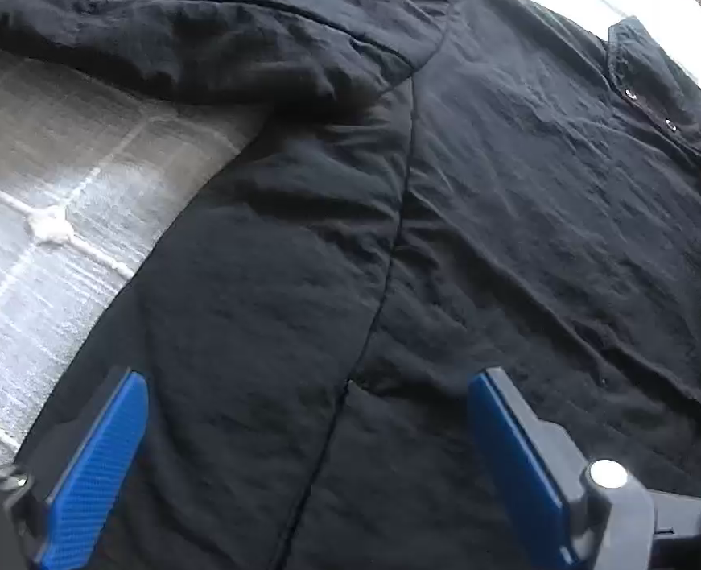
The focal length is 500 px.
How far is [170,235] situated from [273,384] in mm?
57

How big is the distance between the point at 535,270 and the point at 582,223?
0.05 m

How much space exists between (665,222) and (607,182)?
5.6 centimetres

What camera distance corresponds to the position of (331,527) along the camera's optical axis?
121 millimetres

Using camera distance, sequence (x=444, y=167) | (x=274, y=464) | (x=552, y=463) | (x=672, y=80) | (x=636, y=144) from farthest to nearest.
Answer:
1. (x=672, y=80)
2. (x=636, y=144)
3. (x=444, y=167)
4. (x=274, y=464)
5. (x=552, y=463)

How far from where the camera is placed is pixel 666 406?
192 mm

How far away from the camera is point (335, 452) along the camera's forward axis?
0.425 ft

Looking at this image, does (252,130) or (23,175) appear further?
(252,130)

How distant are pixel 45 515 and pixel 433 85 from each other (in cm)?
20.9

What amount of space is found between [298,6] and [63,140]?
112 millimetres

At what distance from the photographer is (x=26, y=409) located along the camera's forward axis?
0.404 feet

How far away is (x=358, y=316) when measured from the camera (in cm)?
14.9

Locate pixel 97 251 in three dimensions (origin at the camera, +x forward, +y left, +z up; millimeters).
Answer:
(151, 85, 11)

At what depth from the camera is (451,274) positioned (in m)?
0.17

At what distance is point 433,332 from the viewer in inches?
6.18

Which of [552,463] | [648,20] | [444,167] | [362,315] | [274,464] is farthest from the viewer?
[648,20]

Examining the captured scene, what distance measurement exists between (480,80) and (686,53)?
595 mm

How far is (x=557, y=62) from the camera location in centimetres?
28.6

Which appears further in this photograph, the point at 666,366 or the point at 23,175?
the point at 666,366

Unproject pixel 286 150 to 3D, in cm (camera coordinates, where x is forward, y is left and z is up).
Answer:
(16.7, 2.2, 4.7)

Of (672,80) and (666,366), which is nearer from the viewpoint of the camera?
(666,366)

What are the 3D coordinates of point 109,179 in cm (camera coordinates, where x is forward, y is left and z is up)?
(16.2, 8.7, 3.8)

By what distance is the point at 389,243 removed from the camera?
16.4cm
